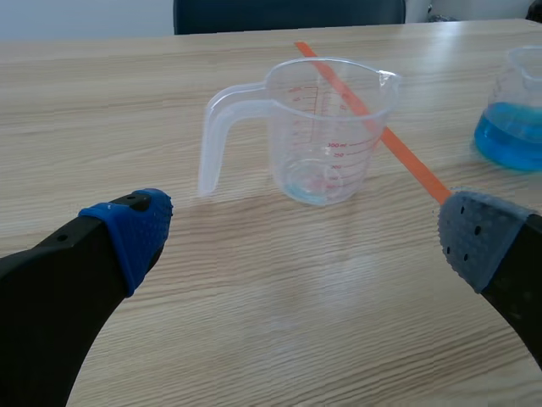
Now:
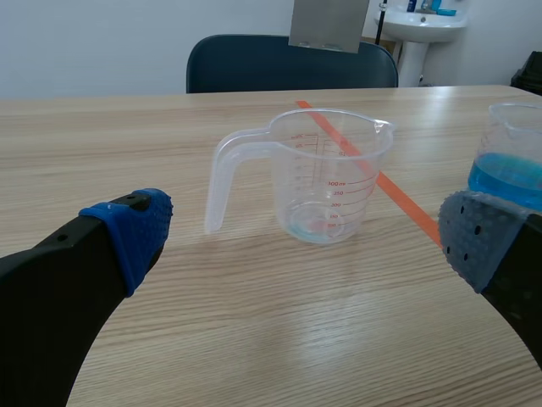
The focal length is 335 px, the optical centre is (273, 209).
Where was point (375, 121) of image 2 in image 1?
[380, 72]
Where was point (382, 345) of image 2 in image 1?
[379, 309]
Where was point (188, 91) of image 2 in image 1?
[176, 31]
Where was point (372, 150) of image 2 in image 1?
[375, 105]
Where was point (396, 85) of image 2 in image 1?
[403, 20]
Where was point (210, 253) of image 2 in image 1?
[206, 216]
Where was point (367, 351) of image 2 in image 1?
[364, 315]
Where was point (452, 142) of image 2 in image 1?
[460, 88]
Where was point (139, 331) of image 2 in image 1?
[138, 300]
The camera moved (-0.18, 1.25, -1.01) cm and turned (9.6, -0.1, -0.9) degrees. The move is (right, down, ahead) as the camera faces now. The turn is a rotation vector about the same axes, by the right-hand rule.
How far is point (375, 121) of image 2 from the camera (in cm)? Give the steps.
Match in image 1: (380, 72)
Lens distortion: small
With the camera's turn undone = (380, 72) rotated by (-9.6, 0.1, 0.9) degrees = (377, 135)
Parallax in y = 135 - 121 = 14 px
Pixels from centre = 135 - 209 = -74 px
Depth = (focal length · move down - pixels from centre · move ahead) / parallax = (335 · 1.25 - (-74) · (-1.01)) / 14 = (418.75 - 74.74) / 14 = 344.01 / 14 = 24.6 cm
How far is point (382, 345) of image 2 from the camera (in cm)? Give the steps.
Match in image 1: (379, 309)
Lens distortion: small
With the camera's turn undone = (379, 309) rotated by (-9.6, 0.1, 0.9) degrees = (385, 376)
Parallax in y = 376 - 345 = 31 px
Pixels from centre = 376 - 209 = 167 px
Depth = (focal length · move down - pixels from centre · move ahead) / parallax = (335 · 1.25 - 167 · (-1.01)) / 31 = (418.75 - (-168.67)) / 31 = 587.42 / 31 = 18.9 cm
